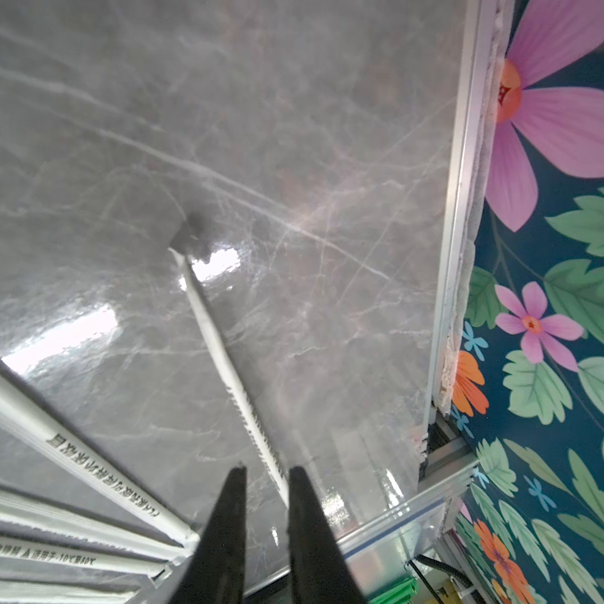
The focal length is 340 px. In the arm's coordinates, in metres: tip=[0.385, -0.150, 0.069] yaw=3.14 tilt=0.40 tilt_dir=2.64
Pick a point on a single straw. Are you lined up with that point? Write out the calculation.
Single straw: pixel (219, 355)
Going straight down, the gripper lands at: (213, 350)
Gap right in the picture ≈ 0.002 m
Gap up in the picture ≈ -0.004 m
Picture right, in the arm's axes = (cos(yaw), sin(yaw)) = (cos(3.14), sin(3.14)) = (-1.000, 0.002)
Picture up, in the arm's axes = (-sin(yaw), cos(yaw)) = (-0.002, -1.000)
Move = gap right * picture right + gap up * picture up = 0.002 * (-1.000, 0.002) + (-0.004) * (-0.002, -1.000) = (-0.002, 0.004) m
New position = tip + move = (0.385, -0.150) + (-0.002, 0.004) = (0.383, -0.146) m
Distance to move = sqrt((-0.002)^2 + 0.004^2) = 0.004 m
Lined up (within 0.02 m)? 0.004 < 0.02, so yes
